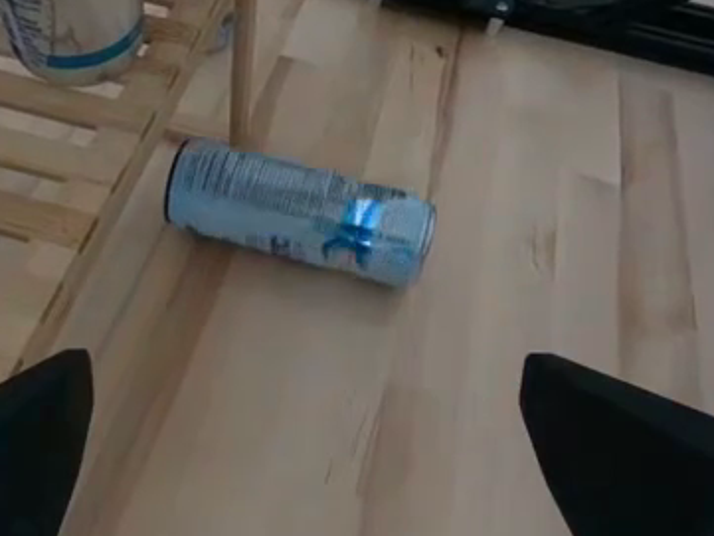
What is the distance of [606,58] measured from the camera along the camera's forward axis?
0.599m

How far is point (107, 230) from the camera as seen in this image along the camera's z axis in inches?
8.36

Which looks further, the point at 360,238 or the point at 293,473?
the point at 360,238

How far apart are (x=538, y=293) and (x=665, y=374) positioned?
87 mm

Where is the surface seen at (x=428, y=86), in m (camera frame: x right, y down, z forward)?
(0.056, -0.148, 0.535)

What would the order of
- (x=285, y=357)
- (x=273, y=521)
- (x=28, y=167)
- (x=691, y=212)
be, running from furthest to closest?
(x=691, y=212) → (x=285, y=357) → (x=273, y=521) → (x=28, y=167)

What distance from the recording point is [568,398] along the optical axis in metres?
0.099

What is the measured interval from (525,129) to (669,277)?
15.2cm

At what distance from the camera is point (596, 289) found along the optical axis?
1.462 feet

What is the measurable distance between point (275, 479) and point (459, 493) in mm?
98

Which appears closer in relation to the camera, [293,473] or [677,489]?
[677,489]

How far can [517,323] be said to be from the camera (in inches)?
16.43

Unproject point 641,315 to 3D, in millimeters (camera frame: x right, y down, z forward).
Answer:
(181, 31, 441)

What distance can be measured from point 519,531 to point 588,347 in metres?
0.129

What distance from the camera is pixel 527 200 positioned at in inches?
18.94

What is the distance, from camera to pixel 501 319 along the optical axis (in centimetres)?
41.7

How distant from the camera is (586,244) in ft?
1.534

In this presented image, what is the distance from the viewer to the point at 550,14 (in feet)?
1.942

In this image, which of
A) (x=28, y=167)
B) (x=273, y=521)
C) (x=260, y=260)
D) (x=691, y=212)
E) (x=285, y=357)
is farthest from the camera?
(x=691, y=212)

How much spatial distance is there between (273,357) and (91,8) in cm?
22.0

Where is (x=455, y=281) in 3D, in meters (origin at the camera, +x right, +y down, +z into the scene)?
(0.062, 0.009, 0.426)

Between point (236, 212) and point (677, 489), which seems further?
point (236, 212)

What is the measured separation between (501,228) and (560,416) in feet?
1.212
